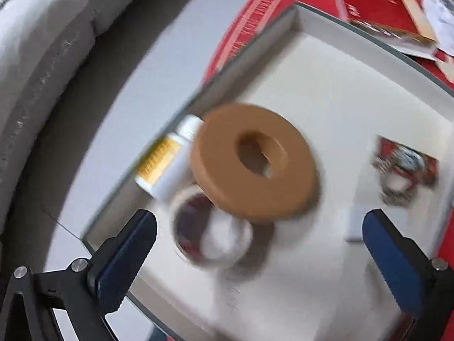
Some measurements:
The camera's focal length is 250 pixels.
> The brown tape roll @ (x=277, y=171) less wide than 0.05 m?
Nope.
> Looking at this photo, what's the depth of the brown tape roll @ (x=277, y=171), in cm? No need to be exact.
Roughly 16 cm.
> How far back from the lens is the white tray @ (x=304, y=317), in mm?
The white tray @ (x=304, y=317) sits about 139 mm away.
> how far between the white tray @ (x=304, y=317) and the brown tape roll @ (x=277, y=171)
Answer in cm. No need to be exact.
About 11 cm, straight-line.
